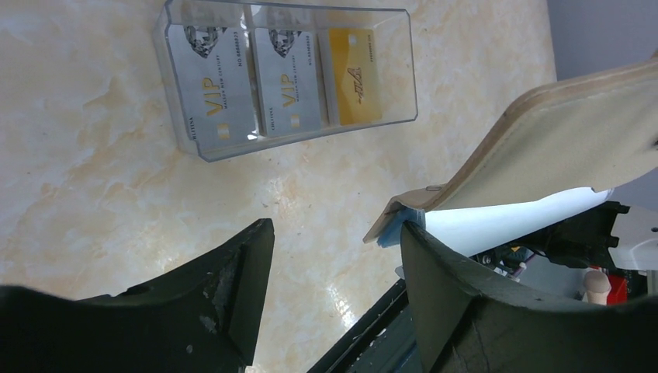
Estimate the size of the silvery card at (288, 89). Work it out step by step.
Physical size: about 8.6 cm
Opposite edges: (283, 30), (292, 133)
Size in the image = sqrt((292 - 283)^2 + (133 - 30)^2) = 103 px
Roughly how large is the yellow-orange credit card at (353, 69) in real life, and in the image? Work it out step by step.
Physical size: about 8.7 cm
Opposite edges: (349, 28), (360, 123)
Size in the image = sqrt((360 - 349)^2 + (123 - 28)^2) = 96 px
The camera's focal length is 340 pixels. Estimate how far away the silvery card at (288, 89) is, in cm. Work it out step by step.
Depth = focal length * physical size / size in the image = 340 * 8.6 / 103 = 28.4 cm
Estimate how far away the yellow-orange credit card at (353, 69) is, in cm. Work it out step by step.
Depth = focal length * physical size / size in the image = 340 * 8.7 / 96 = 30.8 cm
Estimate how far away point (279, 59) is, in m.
0.279
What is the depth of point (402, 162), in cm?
39.2
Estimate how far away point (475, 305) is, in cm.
6.8
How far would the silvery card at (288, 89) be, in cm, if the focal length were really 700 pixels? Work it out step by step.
Depth = focal length * physical size / size in the image = 700 * 8.6 / 103 = 58.4 cm
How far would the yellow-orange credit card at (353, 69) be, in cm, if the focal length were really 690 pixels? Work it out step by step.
Depth = focal length * physical size / size in the image = 690 * 8.7 / 96 = 62.5 cm
